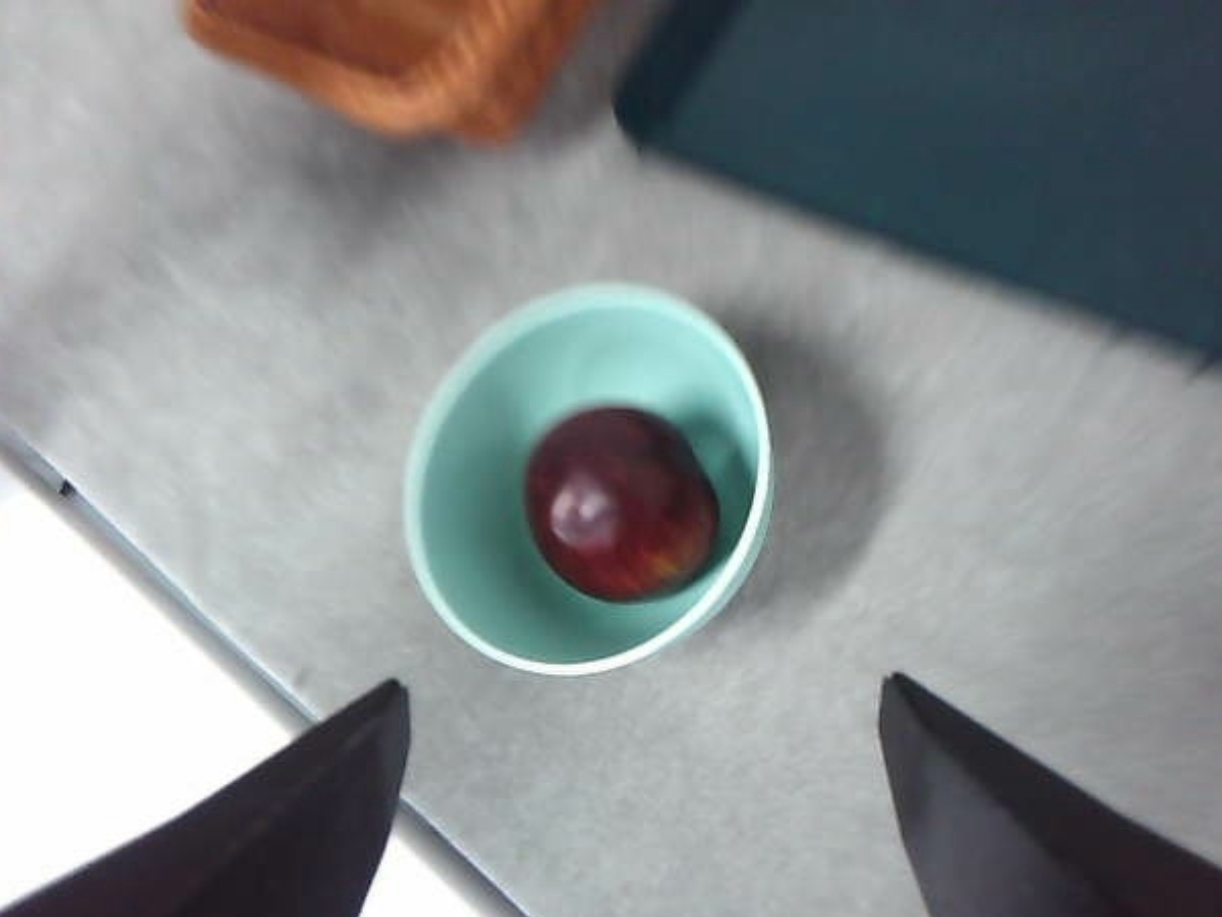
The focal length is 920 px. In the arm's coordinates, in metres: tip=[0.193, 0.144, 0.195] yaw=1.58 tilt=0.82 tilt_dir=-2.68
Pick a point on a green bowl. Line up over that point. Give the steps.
Green bowl: at (593, 345)
Spot straight below the gripper: (887, 773)
Error right in the image ≈ -0.084 m
Error up in the image ≈ 0.142 m
Image right, in the arm's axes = (cos(yaw), sin(yaw)) = (cos(1.58), sin(1.58)) = (-0.009, 1.000)
Image up, in the arm's axes = (-sin(yaw), cos(yaw)) = (-1.000, -0.009)
Move = error right × image right + error up × image up = -0.084 × (-0.009, 1.000) + 0.142 × (-1.000, -0.009) = (-0.141, -0.085) m
Target = tip + move = (0.193, 0.144) + (-0.141, -0.085) = (0.052, 0.059) m
Distance to move = √((-0.141)² + (-0.085)²) = 0.165 m
Already lined up (within 0.02 m)? 0.165 ≥ 0.02, so no
